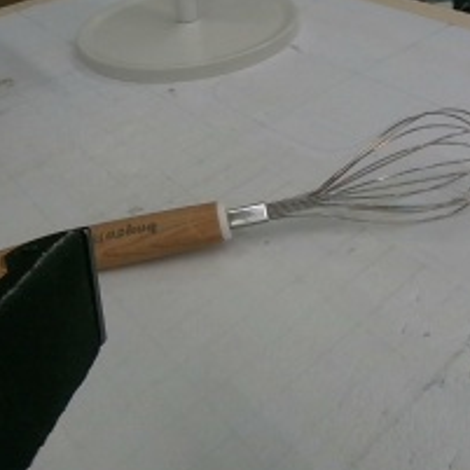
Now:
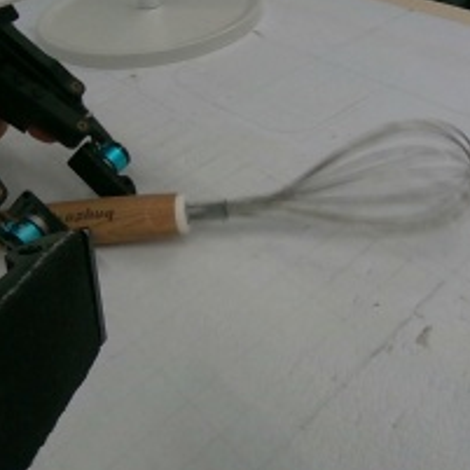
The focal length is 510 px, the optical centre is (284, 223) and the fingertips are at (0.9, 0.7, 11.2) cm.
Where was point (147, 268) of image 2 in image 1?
[191, 288]
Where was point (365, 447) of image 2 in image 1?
out of view
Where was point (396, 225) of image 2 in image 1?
[445, 250]
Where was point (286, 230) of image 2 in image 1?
[331, 252]
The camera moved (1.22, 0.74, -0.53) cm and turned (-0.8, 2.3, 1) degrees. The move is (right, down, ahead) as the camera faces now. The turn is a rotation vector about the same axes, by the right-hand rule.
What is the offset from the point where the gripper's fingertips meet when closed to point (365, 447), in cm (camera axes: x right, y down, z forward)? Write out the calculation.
Match in image 1: out of view, so can't triangulate
Depth by eye ≈ 18.3 cm
Right of the camera = (x − centre x) × depth / focal length = (365 − 284) × 18.3 / 510 = 2.9 cm
Down from the camera = (y − centre y) × depth / focal length = (447 − 223) × 18.3 / 510 = 8.0 cm
From the fingertips = (right, down, depth) − fingertips = (2.9, 8.0, 18.3) − (0.9, 0.7, 11.2) = (2.0, 7.3, 7.1) cm
Is that point where the fingertips would close? no
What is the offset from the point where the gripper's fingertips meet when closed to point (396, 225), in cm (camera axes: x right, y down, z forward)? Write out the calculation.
Match in image 1: (445, 250)
Lens distortion: small
Corrected for the turn = (445, 250) rotated by (0.8, -2.3, -1) degrees = (423, 240)
Parallax in x = 423 − 396 = 27 px
Pixels from centre = 423 − 284 = 139 px
Depth = (focal length × move right − pixels from centre × move ahead) / parallax = (510 × 1.22 − 139 × (-0.53)) / 27 = (622.2 − (-73.67)) / 27 = 695.87 / 27 = 25.8 cm
Right of the camera = (x − centre x) × depth / focal length = (396 − 284) × 25.8 / 510 = 5.7 cm
Down from the camera = (y − centre y) × depth / focal length = (225 − 223) × 25.8 / 510 = 0.1 cm
From the fingertips = (right, down, depth) − fingertips = (5.7, 0.1, 25.8) − (0.9, 0.7, 11.2) = (4.8, -0.6, 14.6) cm
Is that point where the fingertips would close? no
